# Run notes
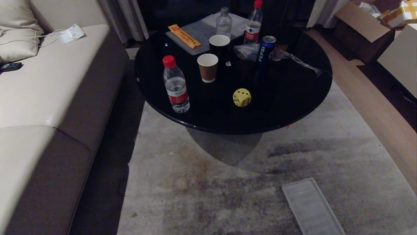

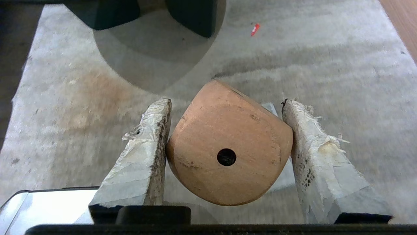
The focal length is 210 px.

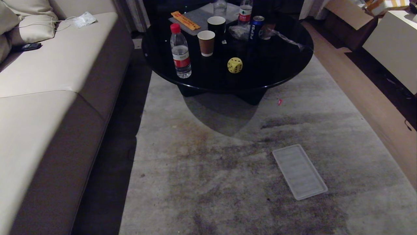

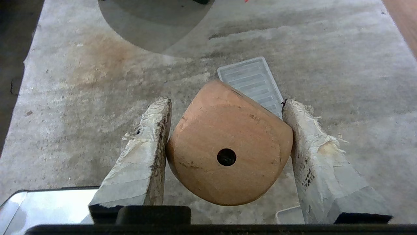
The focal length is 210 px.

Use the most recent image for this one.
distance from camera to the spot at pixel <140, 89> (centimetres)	80.8
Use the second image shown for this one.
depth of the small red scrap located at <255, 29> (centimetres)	85.0
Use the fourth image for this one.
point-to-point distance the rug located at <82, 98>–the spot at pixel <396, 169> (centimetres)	109.8
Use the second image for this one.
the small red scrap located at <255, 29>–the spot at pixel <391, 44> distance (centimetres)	50.2
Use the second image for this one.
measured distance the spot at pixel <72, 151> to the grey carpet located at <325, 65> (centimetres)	96.1
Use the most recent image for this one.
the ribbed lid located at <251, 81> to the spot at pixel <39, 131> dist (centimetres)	82.1
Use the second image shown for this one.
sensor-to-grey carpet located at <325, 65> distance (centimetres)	75.7
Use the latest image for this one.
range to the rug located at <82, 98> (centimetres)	82.5
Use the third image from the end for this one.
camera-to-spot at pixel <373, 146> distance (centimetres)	64.0
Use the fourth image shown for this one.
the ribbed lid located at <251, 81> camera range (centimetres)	76.6
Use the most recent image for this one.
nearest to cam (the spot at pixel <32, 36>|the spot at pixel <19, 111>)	spot at pixel <19, 111>
